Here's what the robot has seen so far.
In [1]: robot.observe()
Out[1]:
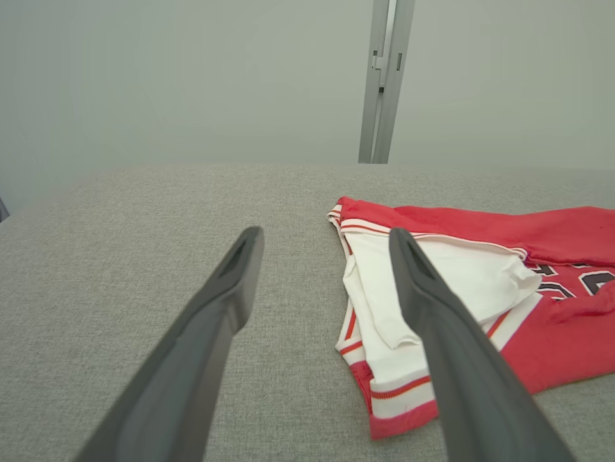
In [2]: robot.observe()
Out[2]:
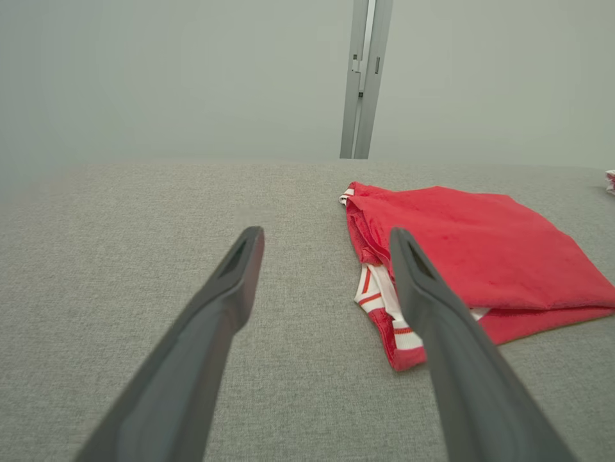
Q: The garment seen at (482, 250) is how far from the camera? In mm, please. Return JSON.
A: {"estimate_mm": 270}
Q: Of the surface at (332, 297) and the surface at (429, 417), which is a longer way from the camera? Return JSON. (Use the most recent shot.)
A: {"estimate": "surface at (332, 297)"}
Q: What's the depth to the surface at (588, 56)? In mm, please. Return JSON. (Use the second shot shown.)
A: {"estimate_mm": 724}
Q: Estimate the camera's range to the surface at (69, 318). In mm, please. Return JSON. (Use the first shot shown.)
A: {"estimate_mm": 241}
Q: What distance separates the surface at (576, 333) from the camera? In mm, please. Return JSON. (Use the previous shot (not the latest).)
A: {"estimate_mm": 216}
